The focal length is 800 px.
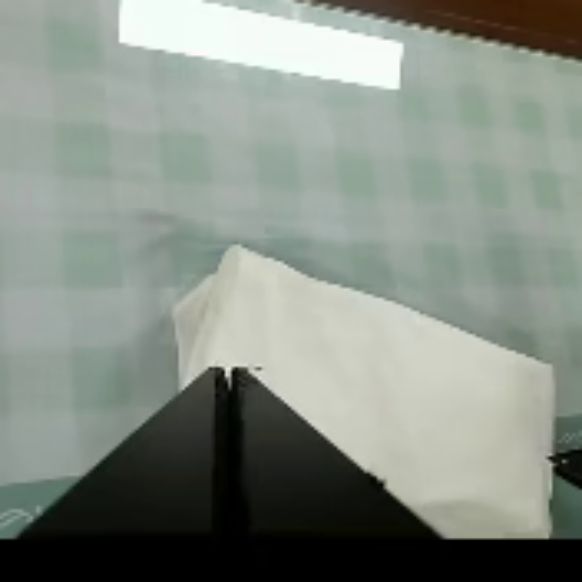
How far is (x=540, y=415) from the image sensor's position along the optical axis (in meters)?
0.668

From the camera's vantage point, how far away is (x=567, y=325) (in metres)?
0.742

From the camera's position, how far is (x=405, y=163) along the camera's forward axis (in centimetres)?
68.2

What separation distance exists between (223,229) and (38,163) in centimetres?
13.7

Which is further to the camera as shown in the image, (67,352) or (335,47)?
(335,47)

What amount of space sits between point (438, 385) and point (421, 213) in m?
0.152

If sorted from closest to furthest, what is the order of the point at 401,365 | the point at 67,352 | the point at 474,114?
the point at 67,352 < the point at 401,365 < the point at 474,114

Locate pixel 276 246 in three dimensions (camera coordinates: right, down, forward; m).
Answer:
(-0.011, -0.033, 0.590)

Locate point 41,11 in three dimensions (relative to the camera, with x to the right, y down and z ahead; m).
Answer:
(-0.171, -0.192, 0.531)

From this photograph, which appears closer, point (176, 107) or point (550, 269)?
point (176, 107)

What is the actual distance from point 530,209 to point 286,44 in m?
0.282

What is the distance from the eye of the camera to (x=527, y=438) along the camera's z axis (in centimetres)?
65.1

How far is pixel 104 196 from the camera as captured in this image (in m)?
0.524

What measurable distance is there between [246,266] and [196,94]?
0.140m

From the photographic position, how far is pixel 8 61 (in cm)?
50.9

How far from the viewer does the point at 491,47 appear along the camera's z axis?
0.787 m

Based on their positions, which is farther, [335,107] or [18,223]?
[335,107]

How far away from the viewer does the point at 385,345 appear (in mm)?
595

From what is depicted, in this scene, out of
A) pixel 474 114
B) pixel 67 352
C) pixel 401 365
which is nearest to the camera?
pixel 67 352

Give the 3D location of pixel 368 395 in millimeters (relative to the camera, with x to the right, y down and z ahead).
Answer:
(55, 75, 577)

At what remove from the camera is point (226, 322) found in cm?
52.9

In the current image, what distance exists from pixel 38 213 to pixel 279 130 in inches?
8.20

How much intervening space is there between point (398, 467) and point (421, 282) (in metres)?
0.159
